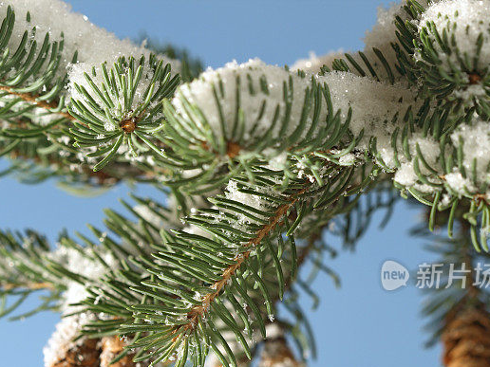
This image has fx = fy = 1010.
Operator: what is distance of the brown twig at (235, 266) to the camera
Robot: around 24.1 centimetres
Operator: How far is the point at (191, 141) from where the picture was taken?
Robot: around 20.8 centimetres
Operator: If you measured straight from the point at (484, 364) to the brown twig at (235, 266) with a ruler, what would you get?
Robot: around 16.3 centimetres
Operator: Is the point at (140, 280) more than 10 centimetres from where the picture was taken? (Y/N)
Robot: Y
